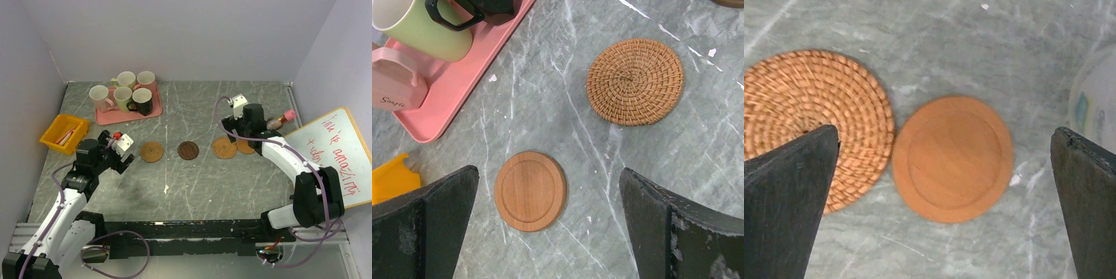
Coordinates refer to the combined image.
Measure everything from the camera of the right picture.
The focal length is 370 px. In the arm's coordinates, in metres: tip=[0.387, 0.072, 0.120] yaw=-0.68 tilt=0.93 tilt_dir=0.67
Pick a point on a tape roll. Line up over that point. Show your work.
Tape roll: pixel (1108, 97)
Spot straight below the gripper: (906, 119)
Gap right in the picture ≈ 0.139 m
Gap up in the picture ≈ 0.014 m
Picture right, in the arm's axes = (cos(yaw), sin(yaw)) = (cos(-0.68), sin(-0.68)) = (0.778, -0.629)
Picture up, in the arm's axes = (-sin(yaw), cos(yaw)) = (0.629, 0.778)
Move = gap right × picture right + gap up × picture up = 0.139 × (0.778, -0.629) + 0.014 × (0.629, 0.778) = (0.117, -0.077) m
Target = tip + move = (0.387, 0.072) + (0.117, -0.077) = (0.504, -0.005) m
Distance to move = √(0.117² + (-0.077)²) = 0.140 m
Already lined up (within 0.02 m)? 0.140 ≥ 0.02, so no
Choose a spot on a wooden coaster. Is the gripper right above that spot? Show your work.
Wooden coaster: pixel (954, 158)
Spot straight below the gripper: (906, 119)
Gap right in the picture ≈ 0.035 m
Gap up in the picture ≈ -0.029 m
Picture right, in the arm's axes = (cos(yaw), sin(yaw)) = (cos(-0.68), sin(-0.68)) = (0.778, -0.629)
Picture up, in the arm's axes = (-sin(yaw), cos(yaw)) = (0.629, 0.778)
Move = gap right × picture right + gap up × picture up = 0.035 × (0.778, -0.629) + (-0.029) × (0.629, 0.778) = (0.009, -0.045) m
Target = tip + move = (0.387, 0.072) + (0.009, -0.045) = (0.396, 0.027) m
Distance to move = √(0.009² + (-0.045)²) = 0.046 m
Lined up (within 0.02 m)? 0.046 ≥ 0.02, so no
